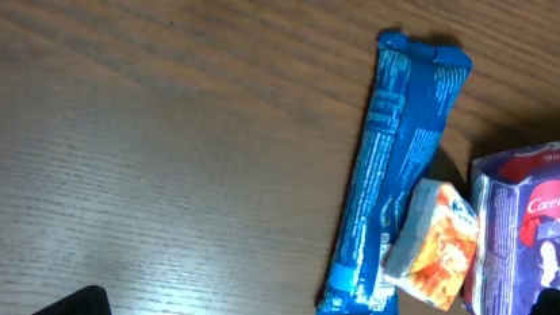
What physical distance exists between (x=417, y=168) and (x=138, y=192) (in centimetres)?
17.4

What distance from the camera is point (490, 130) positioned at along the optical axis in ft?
1.01

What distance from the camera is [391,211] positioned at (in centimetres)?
28.0

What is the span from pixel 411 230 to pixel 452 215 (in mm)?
28

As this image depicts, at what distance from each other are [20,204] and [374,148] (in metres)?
0.21

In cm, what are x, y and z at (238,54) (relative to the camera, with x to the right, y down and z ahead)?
(-2.4, -6.1, 26.3)

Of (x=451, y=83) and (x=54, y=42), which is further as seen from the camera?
(x=451, y=83)

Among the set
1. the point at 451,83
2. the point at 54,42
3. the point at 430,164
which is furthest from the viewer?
the point at 430,164

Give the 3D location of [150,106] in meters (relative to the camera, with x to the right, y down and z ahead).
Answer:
(-0.074, -0.030, 0.261)

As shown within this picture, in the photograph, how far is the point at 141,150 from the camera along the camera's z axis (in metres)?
0.27

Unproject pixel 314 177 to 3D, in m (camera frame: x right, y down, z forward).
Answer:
(0.023, 0.013, 0.291)

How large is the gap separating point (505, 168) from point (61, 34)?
0.911ft

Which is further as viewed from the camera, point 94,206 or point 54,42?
point 94,206

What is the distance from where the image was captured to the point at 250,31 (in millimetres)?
262

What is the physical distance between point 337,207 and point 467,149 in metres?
0.10

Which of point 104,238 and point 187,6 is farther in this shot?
point 104,238

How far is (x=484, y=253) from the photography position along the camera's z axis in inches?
11.39

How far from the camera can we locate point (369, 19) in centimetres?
27.3

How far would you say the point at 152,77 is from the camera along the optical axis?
257 millimetres

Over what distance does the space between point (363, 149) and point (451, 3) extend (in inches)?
4.49

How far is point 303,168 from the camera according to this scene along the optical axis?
11.33 inches

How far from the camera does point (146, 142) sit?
0.27 m

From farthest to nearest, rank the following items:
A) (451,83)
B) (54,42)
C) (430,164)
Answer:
(430,164)
(451,83)
(54,42)
